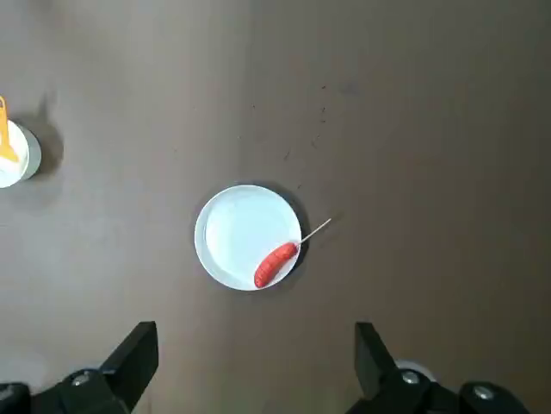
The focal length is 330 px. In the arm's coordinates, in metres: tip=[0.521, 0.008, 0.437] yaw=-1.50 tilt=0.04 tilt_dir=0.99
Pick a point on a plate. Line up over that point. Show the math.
Plate: at (236, 233)
Spot straight below the gripper: (280, 217)
Error right in the picture ≈ -0.078 m
Error up in the picture ≈ -0.029 m
Picture right, in the arm's axes = (cos(yaw), sin(yaw)) = (cos(-1.50), sin(-1.50)) = (0.071, -0.997)
Picture up, in the arm's axes = (-sin(yaw), cos(yaw)) = (0.997, 0.071)
Move = error right * picture right + error up * picture up = -0.078 * (0.071, -0.997) + (-0.029) * (0.997, 0.071) = (-0.034, 0.076) m
New position = tip + move = (0.521, 0.008) + (-0.034, 0.076) = (0.487, 0.084) m
Length of the move = sqrt((-0.034)^2 + 0.076^2) = 0.083 m
Lined up before moving (within 0.02 m)? 0.083 >= 0.02, so no
